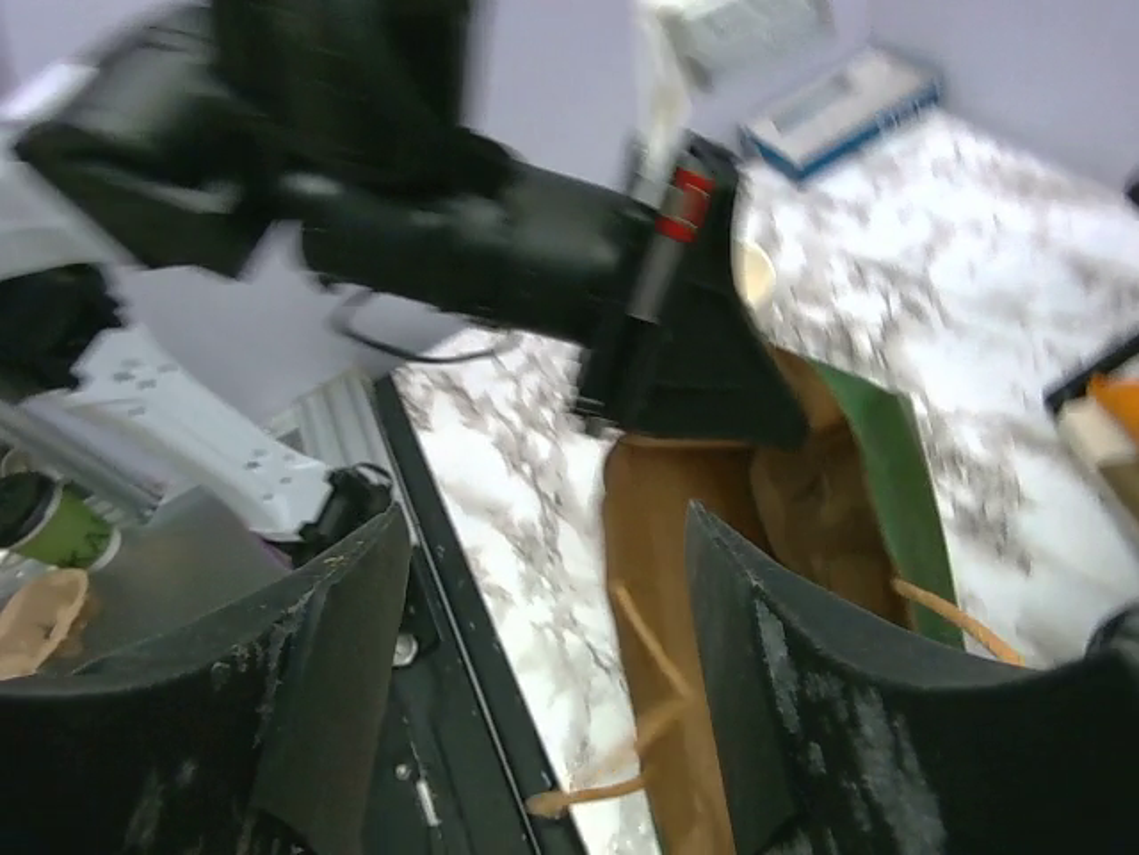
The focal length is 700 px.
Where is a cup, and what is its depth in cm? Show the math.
Position in the image: (48, 526)
Edge pixels: (44, 561), (68, 487)
Apparent span = √((68 − 44)² + (561 − 487)²) = 78 px
True span ≈ 8.6 cm
Distance from the camera = focal length × true span / apparent span = 700 × 8.6 / 78 = 77.2 cm
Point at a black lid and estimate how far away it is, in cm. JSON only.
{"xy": [25, 490], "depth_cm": 74.8}
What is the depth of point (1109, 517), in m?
0.509
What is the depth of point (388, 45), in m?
0.163
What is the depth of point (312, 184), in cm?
21.5
